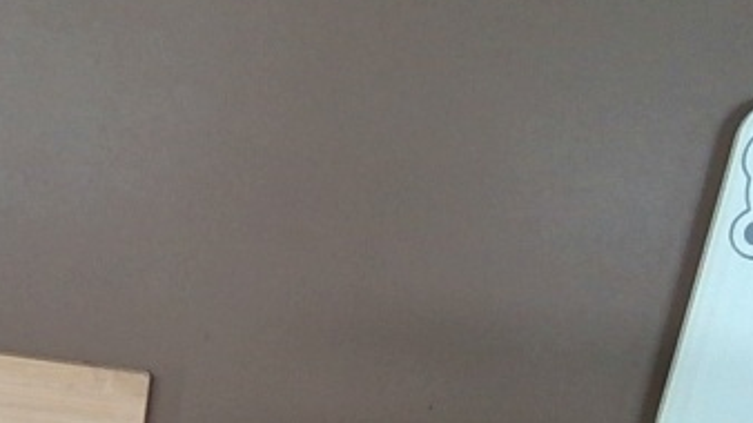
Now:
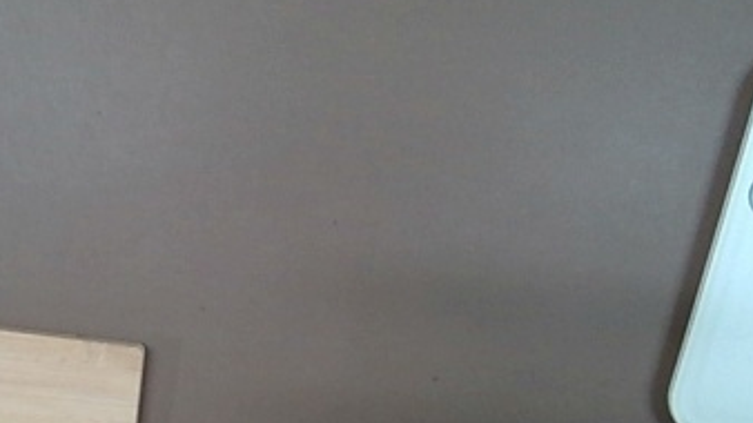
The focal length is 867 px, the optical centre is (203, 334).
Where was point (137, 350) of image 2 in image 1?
[142, 377]
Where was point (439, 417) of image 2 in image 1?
out of view
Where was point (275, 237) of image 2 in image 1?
[277, 269]
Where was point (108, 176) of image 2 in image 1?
[117, 210]
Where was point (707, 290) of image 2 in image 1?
[691, 324]
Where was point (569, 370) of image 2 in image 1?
[559, 400]
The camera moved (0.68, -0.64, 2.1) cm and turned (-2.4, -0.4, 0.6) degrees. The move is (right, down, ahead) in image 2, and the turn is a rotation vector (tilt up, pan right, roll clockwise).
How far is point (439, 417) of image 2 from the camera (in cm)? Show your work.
Match in image 1: out of view, so can't triangulate
Depth ≈ 60.2 cm
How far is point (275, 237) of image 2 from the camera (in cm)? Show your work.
Match in image 1: (277, 269)
Lens distortion: small
Corrected for the turn = (277, 269) rotated by (2.4, 0.4, -0.6) degrees = (283, 231)
Parallax in x = 283 - 275 = 8 px, too small to triangulate
Depth ≈ 58.3 cm
